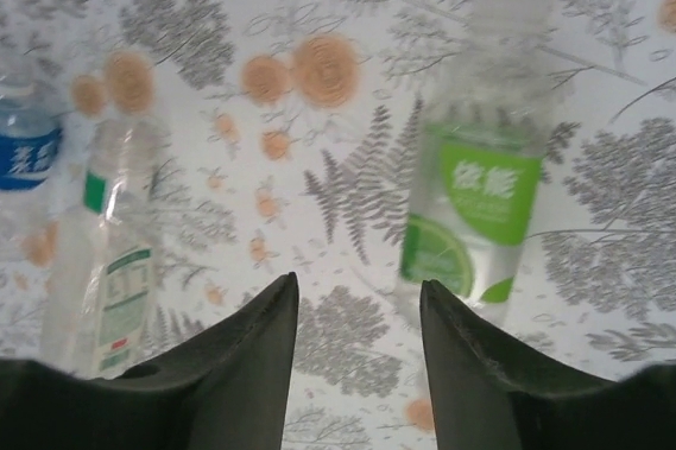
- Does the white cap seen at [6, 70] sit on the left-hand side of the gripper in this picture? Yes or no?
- yes
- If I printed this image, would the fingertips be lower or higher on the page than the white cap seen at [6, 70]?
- lower
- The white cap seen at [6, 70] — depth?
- 12.0 inches
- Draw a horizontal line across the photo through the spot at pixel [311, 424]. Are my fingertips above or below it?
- above
